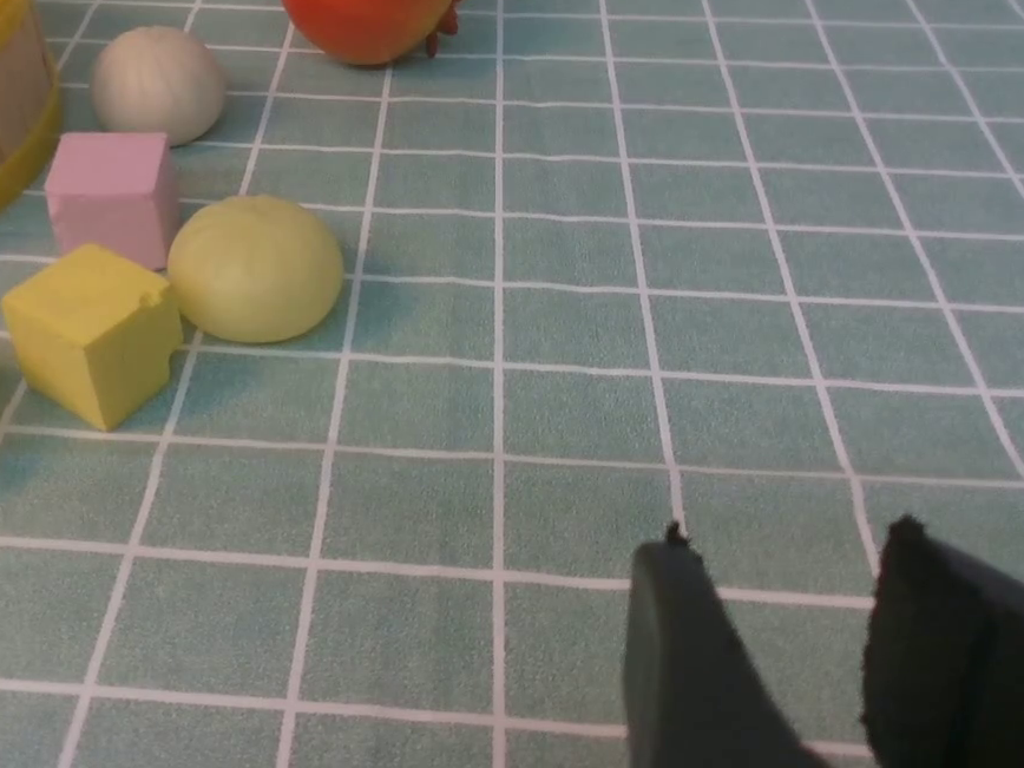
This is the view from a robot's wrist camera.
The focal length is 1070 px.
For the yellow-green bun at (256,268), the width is 5.5 cm.
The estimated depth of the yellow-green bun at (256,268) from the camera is 31.7 cm.
